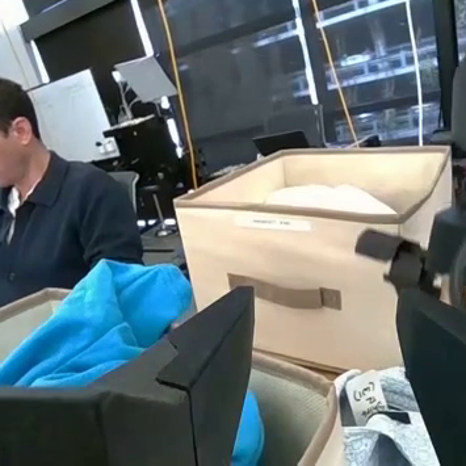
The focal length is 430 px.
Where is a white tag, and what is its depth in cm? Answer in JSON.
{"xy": [365, 393], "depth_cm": 39.4}
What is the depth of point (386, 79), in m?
3.105
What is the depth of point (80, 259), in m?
1.070
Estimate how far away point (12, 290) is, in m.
1.059
